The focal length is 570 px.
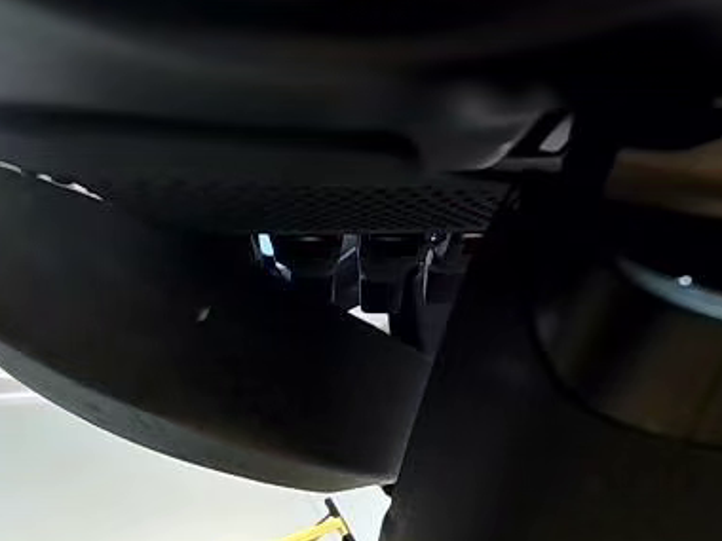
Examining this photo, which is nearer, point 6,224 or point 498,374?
point 498,374

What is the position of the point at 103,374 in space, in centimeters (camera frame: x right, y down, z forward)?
(-4.5, 1.8, 9.8)

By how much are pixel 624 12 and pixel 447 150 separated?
0.018m

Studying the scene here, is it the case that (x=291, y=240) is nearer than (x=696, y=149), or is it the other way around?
(x=696, y=149)

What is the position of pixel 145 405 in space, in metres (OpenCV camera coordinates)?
(-0.038, 0.024, 0.099)

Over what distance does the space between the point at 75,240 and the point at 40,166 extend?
34mm

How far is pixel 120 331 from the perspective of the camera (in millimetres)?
100

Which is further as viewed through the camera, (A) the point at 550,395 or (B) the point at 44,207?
(B) the point at 44,207

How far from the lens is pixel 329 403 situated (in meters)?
0.107

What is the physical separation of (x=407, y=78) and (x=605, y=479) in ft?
0.132

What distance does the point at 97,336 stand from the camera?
99 millimetres

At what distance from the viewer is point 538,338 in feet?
0.177

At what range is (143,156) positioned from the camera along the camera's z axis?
6.3 centimetres

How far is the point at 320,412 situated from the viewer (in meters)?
0.107

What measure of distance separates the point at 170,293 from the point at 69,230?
0.019 meters

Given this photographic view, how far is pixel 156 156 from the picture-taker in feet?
0.205

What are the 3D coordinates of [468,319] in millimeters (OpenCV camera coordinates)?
(12, 6, 63)

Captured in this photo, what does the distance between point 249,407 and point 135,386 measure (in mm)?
20

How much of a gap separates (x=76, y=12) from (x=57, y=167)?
0.021 m

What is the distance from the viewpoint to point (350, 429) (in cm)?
10.7

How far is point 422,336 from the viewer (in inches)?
4.80
